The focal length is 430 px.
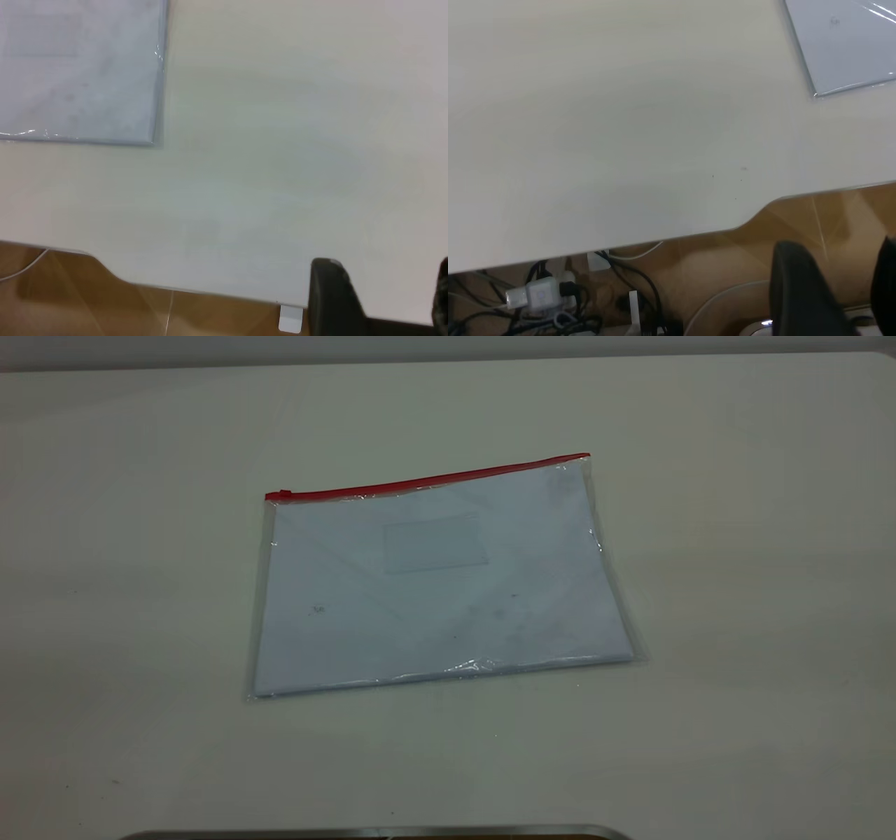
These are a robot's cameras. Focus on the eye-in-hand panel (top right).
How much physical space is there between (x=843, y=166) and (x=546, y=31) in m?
0.357

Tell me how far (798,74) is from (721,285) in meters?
0.804

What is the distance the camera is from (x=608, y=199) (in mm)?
446

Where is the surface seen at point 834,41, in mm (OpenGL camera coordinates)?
(175, 147, -482)

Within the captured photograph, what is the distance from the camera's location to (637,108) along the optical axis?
0.467 m

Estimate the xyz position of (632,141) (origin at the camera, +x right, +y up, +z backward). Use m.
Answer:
(-0.048, 0.034, -0.459)

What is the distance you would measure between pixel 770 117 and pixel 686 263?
2.564 feet

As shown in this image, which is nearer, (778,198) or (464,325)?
(778,198)

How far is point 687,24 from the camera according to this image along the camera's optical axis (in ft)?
1.600

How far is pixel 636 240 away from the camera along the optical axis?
1.432ft

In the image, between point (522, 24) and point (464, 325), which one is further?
point (464, 325)

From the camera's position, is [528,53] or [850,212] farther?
[850,212]

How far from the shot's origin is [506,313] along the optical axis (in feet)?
3.876

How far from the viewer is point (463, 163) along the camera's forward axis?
0.454 metres

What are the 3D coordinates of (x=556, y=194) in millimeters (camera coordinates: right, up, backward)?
(-125, -22, -447)

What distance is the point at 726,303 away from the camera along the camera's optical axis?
3.782ft

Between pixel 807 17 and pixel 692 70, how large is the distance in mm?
145

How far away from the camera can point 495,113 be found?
46.6cm

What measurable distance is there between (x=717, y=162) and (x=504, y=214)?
0.226 metres

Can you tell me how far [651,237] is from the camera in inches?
17.19

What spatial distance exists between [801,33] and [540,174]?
32.6cm
